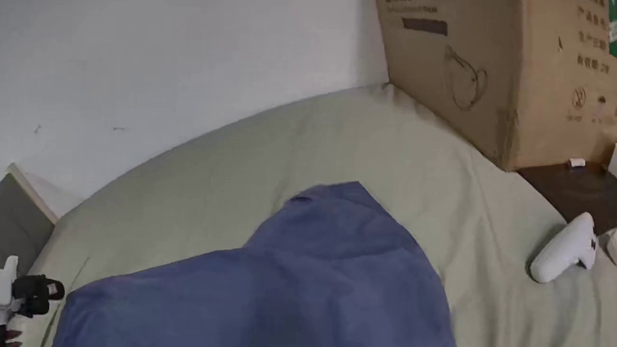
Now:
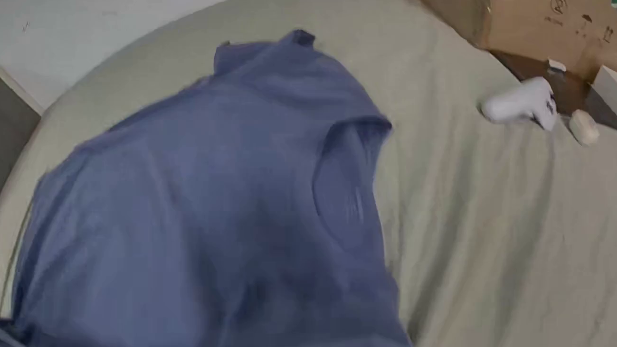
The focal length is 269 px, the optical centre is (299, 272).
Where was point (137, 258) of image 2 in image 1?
out of view
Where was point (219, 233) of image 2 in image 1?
out of view
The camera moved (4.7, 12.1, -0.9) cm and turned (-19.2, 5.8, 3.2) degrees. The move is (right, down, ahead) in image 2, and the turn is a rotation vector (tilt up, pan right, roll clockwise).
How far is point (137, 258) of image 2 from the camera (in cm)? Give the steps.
Match in image 1: out of view, so can't triangulate
Estimated depth ≈ 22.5 cm
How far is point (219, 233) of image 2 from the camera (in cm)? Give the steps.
Match in image 1: out of view, so can't triangulate
Estimated depth ≈ 22.1 cm
